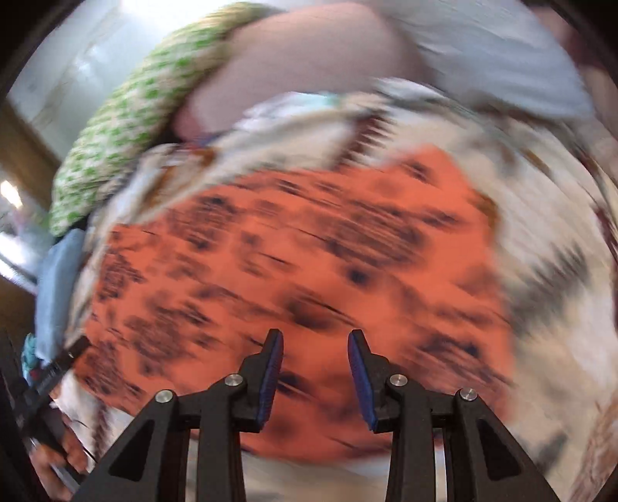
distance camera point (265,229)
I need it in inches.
8.1 inches
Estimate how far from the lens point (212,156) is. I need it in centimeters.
33.4 centimeters
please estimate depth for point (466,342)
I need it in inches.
5.0 inches
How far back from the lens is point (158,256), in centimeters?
22.9 centimeters
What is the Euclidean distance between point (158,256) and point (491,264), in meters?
0.324 meters
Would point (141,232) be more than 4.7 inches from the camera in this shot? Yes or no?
yes
